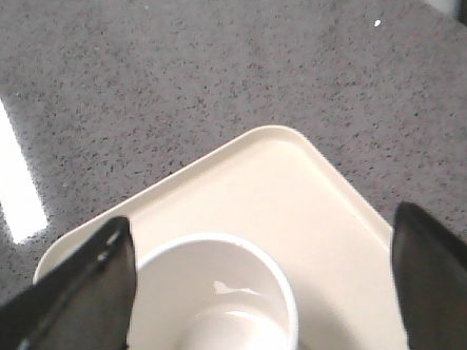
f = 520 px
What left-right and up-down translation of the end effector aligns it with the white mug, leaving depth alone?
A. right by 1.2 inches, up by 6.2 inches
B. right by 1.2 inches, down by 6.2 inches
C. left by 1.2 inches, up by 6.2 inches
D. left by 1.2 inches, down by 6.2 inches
D. left by 1.2 inches, down by 6.2 inches
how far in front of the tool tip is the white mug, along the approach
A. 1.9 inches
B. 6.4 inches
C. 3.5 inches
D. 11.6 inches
B. 6.4 inches
